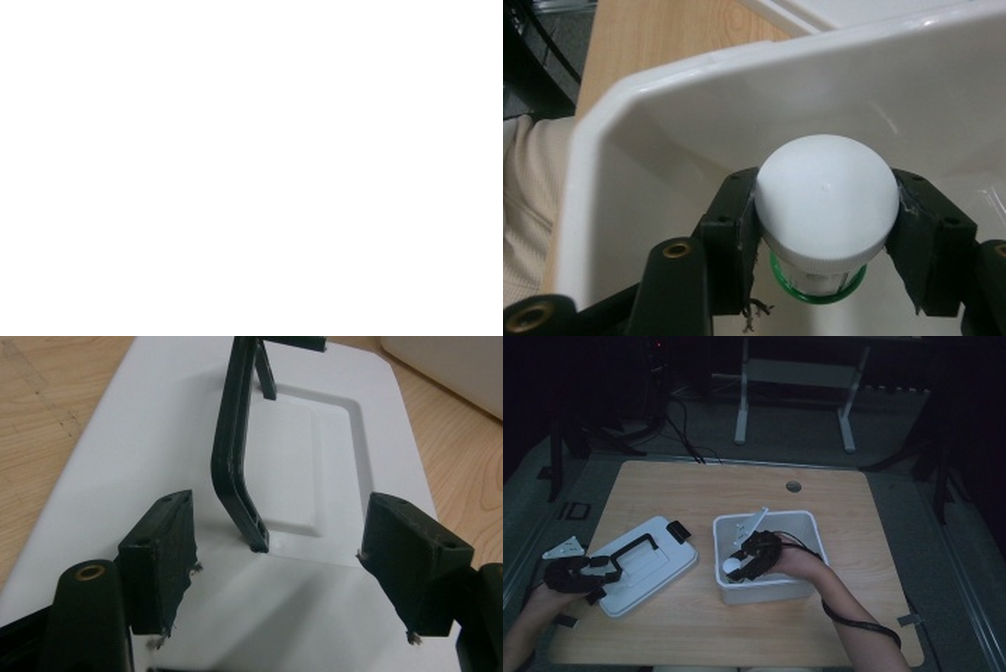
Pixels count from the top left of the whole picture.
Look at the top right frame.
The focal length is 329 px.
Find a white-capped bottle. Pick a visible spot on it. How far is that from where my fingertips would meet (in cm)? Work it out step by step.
Where the fingertips would meet: pixel (816, 200), depth: about 11.2 cm
White-capped bottle: pixel (821, 203), depth: about 8.0 cm
Ahead = object depth - fingertip depth = 8.0 - 11.2 = -3.2 cm
Right of the fingertips: about -0.1 cm
Down from the fingertips: about -0.1 cm
Total distance = sqrt(ahead^2 + right^2 + down^2) = sqrt((-3.2)^2 + (-0.1)^2 + (-0.1)^2) = 3.2 cm
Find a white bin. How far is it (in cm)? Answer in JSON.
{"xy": [607, 120], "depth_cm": 7.8}
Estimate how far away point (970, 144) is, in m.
0.152
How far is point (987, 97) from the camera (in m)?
0.119
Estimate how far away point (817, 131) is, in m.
0.104
